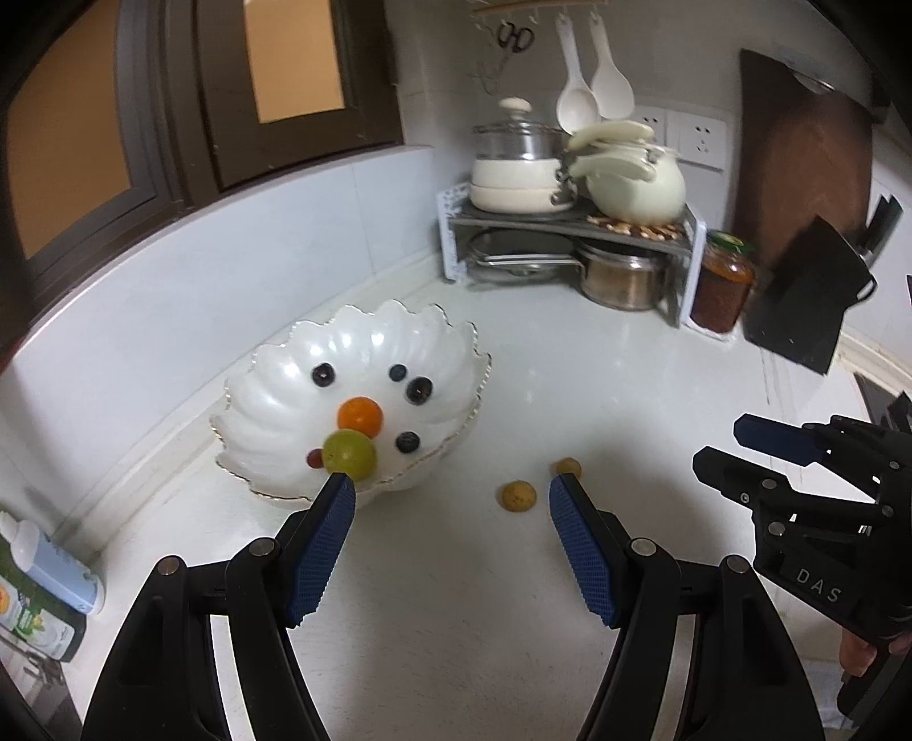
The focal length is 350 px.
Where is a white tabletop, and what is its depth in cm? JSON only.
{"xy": [513, 570], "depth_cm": 23.3}
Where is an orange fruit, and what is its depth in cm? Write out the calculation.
Position in the image: (361, 415)
Edge pixels: (339, 408), (383, 422)
Size in the image = sqrt((383 - 339)^2 + (422 - 408)^2) = 46 px
Physical size ≈ 4.5 cm
Depth = focal length * physical size / size in the image = 350 * 4.5 / 46 = 34.2 cm
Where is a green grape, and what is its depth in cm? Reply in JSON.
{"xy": [349, 455], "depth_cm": 27.5}
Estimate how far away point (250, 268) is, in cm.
35.8
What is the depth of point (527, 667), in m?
0.17
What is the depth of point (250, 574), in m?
0.06
